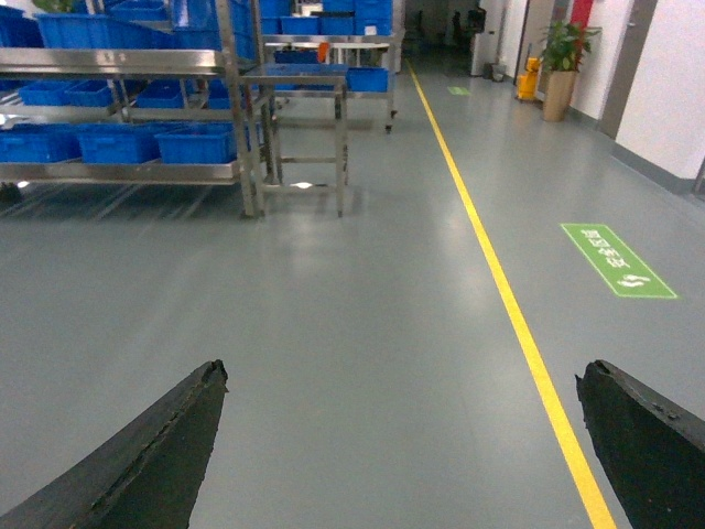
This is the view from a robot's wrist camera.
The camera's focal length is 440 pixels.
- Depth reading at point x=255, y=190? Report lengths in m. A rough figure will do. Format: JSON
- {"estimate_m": 2.5}
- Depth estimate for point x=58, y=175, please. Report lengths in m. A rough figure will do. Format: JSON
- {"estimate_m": 2.3}
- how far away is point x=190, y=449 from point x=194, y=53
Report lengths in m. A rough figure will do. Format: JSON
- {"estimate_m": 2.3}
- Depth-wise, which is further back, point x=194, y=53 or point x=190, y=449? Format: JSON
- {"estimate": "point x=194, y=53"}
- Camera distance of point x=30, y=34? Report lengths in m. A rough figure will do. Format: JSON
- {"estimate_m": 2.1}
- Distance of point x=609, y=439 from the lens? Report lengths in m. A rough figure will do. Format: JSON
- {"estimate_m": 0.1}
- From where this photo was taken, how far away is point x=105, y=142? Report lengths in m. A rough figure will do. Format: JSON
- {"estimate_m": 2.3}
